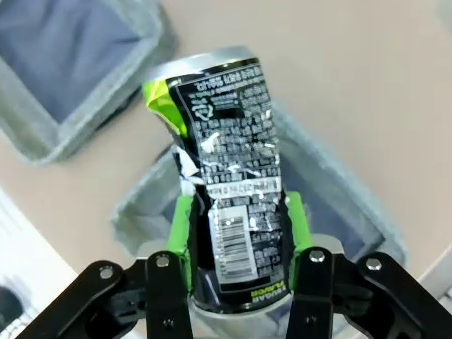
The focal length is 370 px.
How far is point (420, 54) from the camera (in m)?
0.427
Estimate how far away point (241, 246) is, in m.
0.138
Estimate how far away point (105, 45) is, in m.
0.437
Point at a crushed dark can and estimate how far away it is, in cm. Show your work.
Position in the image: (212, 99)
Endpoints: (182, 193), (279, 170)
Size in the image = √((279 − 182)² + (193 − 170)²) = 100 px
Actual size ≈ 3.8 cm
Depth = focal length × actual size / size in the image = 370 × 3.8 / 100 = 14.1 cm
